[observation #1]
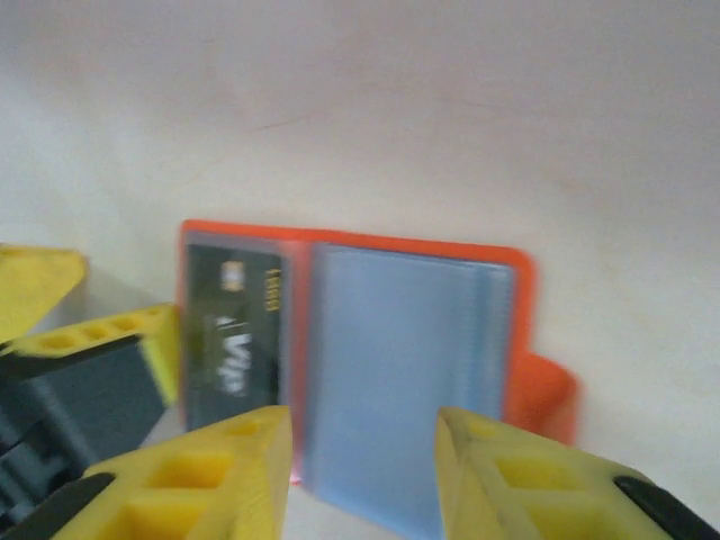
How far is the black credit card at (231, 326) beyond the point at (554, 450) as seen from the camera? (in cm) 10.3 cm
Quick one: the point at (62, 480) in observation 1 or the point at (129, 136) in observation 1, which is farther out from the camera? The point at (129, 136) in observation 1
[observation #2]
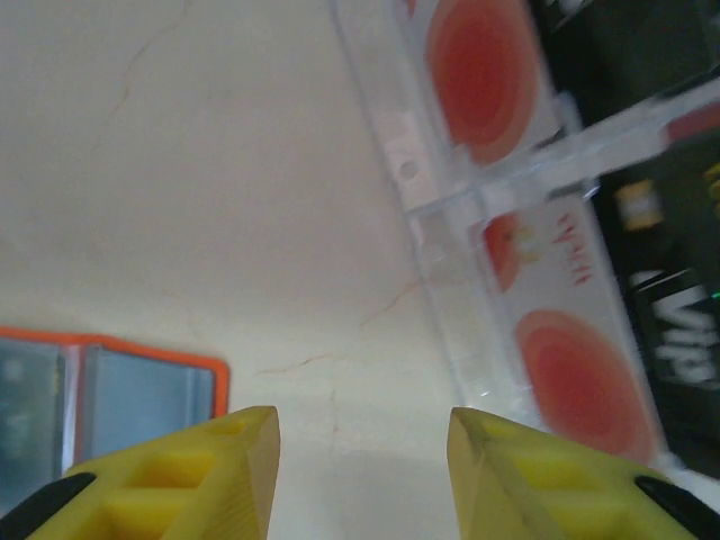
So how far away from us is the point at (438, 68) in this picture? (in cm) 15.5 cm
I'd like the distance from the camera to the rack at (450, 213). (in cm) 18.5 cm
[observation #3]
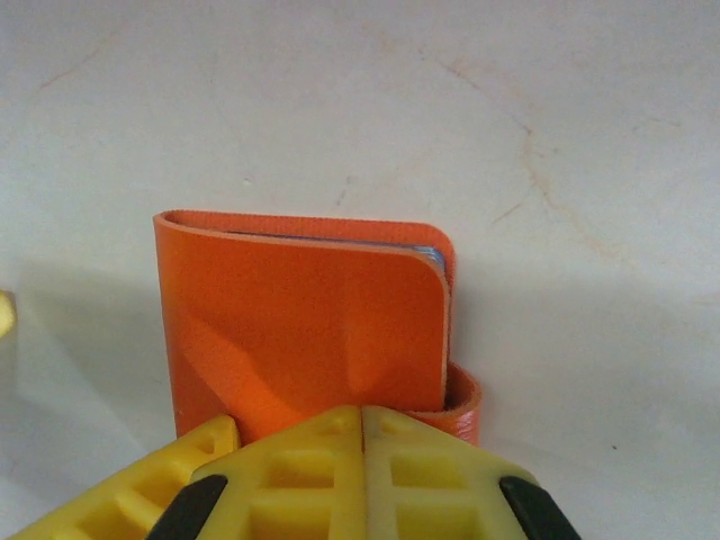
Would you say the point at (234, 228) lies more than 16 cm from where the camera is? No
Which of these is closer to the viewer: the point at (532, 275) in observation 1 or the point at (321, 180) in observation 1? The point at (532, 275) in observation 1
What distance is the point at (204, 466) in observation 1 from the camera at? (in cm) 7.3 cm
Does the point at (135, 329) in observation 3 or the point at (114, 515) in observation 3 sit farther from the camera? The point at (135, 329) in observation 3
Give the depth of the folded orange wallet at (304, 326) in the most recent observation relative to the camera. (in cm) 8.9 cm
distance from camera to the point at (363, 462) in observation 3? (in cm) 6.8 cm
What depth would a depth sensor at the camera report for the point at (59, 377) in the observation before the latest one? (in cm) 22.5 cm
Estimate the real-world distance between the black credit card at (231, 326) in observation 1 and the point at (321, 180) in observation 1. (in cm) 6.7 cm
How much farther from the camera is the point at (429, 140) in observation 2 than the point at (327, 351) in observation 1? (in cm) 2.9 cm
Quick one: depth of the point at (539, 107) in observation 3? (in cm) 7.3 cm
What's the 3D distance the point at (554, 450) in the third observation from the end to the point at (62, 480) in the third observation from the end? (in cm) 15.9 cm
